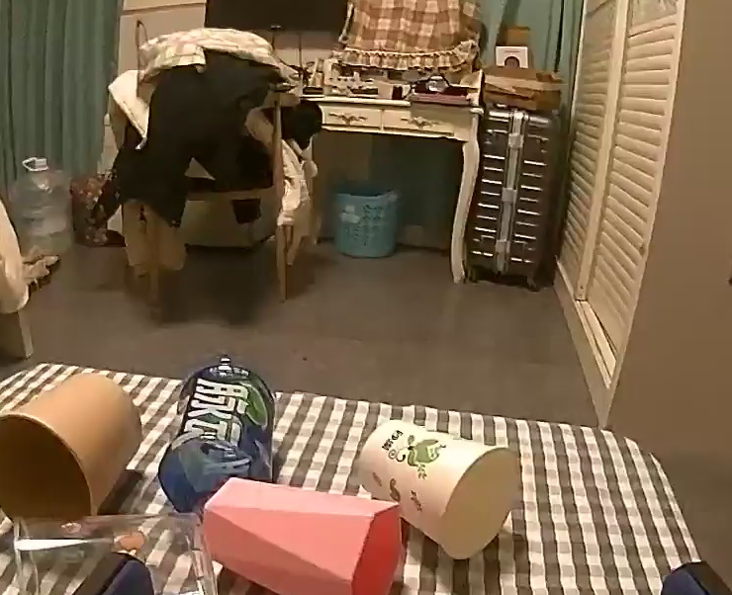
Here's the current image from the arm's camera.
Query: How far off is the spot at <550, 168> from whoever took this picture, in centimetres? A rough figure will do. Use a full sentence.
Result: In camera coordinates, the spot at <550, 168> has a depth of 228 cm.
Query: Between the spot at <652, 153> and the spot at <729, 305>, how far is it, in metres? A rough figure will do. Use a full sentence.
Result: distance from the spot at <729, 305> to the spot at <652, 153> is roughly 0.42 m
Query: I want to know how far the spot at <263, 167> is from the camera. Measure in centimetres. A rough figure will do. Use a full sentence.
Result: The spot at <263, 167> is at a depth of 194 cm.
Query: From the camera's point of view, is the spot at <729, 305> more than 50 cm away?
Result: Yes
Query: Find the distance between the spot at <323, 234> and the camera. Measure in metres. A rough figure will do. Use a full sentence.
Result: Measured from the camera, the spot at <323, 234> is 2.91 m away.
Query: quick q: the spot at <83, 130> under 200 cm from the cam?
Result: No
